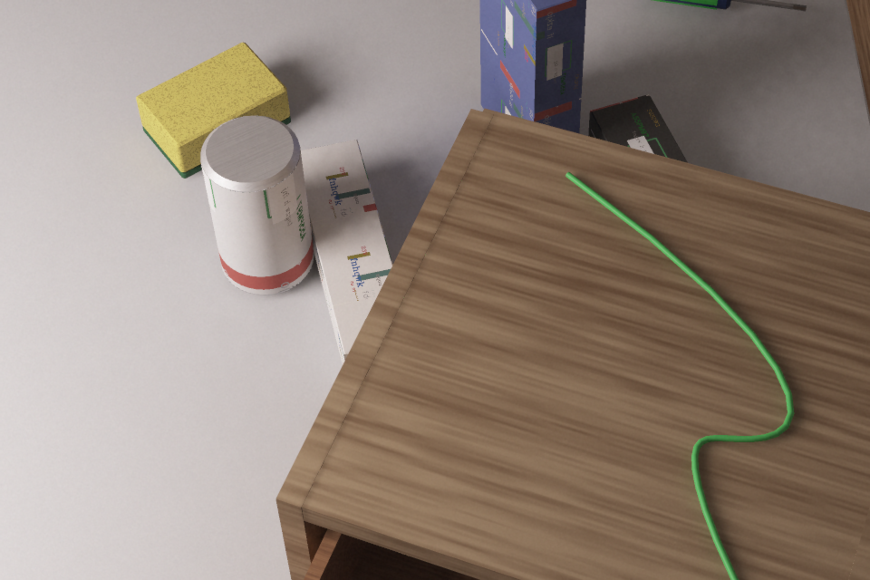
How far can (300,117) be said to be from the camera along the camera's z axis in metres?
1.395

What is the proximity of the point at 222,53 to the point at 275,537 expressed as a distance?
396 mm

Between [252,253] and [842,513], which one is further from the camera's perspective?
[252,253]

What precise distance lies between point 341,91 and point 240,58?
8.2 centimetres

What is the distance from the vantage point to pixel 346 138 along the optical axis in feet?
4.531

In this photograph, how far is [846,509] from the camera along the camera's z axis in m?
0.960

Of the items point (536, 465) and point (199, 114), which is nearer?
point (536, 465)

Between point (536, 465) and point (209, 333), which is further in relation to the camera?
point (209, 333)

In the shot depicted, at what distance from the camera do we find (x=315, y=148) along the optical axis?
52.26 inches

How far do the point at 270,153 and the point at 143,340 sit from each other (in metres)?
0.168

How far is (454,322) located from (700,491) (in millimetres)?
171

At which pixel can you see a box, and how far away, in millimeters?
(345, 236), 1279 millimeters

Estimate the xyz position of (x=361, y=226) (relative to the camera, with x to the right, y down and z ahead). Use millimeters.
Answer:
(-51, -44, 1284)

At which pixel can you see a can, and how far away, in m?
(258, 204), 1.211 m

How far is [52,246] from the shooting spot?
4.355 ft

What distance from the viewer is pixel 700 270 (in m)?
1.054

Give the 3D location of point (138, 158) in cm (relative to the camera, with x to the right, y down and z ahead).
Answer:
(-22.1, -9.8, 137.5)

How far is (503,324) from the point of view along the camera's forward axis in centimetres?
103.6

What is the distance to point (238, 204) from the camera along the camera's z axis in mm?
1211
